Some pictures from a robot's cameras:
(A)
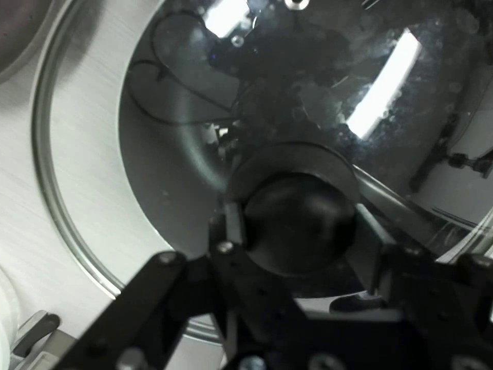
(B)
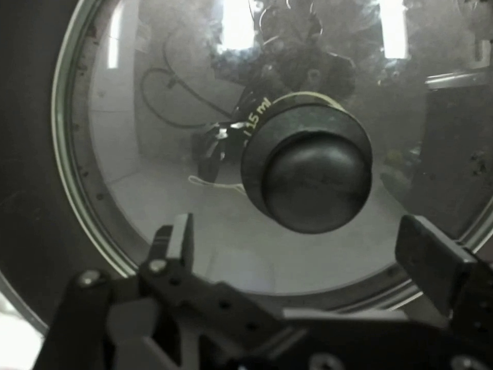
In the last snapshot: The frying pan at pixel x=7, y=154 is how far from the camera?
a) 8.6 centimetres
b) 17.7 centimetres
b) 17.7 centimetres
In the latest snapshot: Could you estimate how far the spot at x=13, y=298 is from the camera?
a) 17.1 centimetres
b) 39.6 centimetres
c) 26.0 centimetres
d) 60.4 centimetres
a) 17.1 centimetres
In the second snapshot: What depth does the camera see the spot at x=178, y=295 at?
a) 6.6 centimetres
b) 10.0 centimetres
b) 10.0 centimetres
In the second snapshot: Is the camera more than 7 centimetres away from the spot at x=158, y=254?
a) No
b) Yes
b) Yes
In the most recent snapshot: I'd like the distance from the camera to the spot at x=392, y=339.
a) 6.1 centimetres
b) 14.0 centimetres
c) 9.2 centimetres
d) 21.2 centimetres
c) 9.2 centimetres
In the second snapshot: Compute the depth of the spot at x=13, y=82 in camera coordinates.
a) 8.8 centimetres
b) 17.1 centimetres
b) 17.1 centimetres
